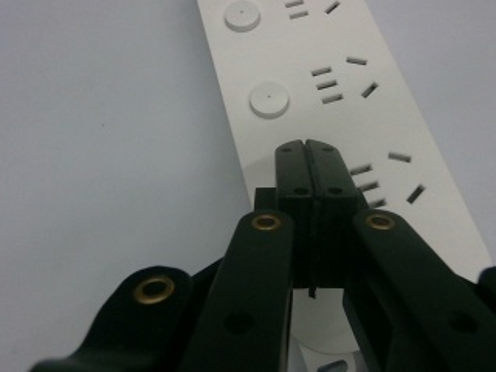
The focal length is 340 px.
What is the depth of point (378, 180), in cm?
11.5
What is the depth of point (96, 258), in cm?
14.2
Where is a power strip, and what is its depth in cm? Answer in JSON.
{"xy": [313, 84], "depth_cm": 13.0}
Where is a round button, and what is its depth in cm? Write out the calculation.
Location: (237, 19)
Edges: (225, 17), (259, 17)
Span in pixels = 259 − 225 = 34 px
Physical span ≈ 1.4 cm
Depth = focal length × physical span ÷ span in pixels = 340 × 1.4 ÷ 34 = 14.0 cm
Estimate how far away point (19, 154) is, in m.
0.162
